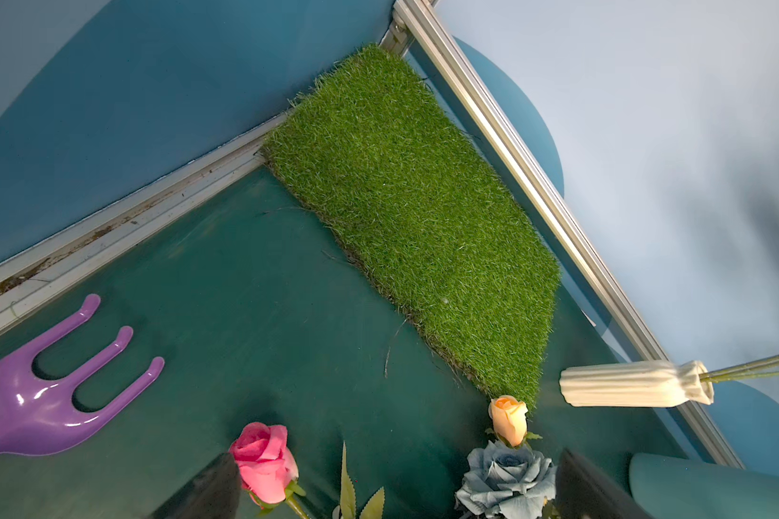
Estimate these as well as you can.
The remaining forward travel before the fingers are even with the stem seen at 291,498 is 9.1 cm.
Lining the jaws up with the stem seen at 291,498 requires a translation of 8.6 cm to the left and 18.0 cm down.
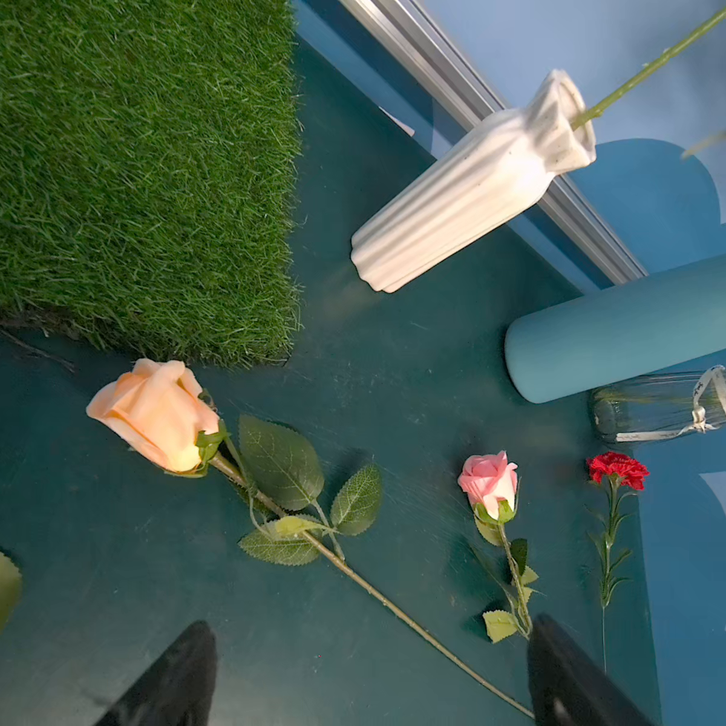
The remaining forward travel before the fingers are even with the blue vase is 28.2 cm.
